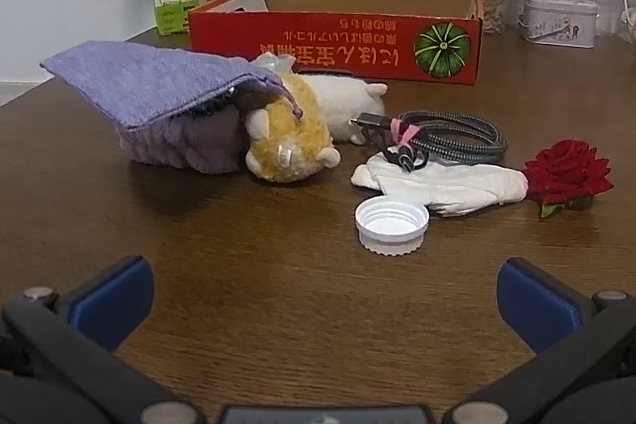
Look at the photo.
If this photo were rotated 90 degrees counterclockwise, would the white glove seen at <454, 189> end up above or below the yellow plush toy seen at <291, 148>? above
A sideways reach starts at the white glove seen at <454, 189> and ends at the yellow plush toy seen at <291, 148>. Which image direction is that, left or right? left
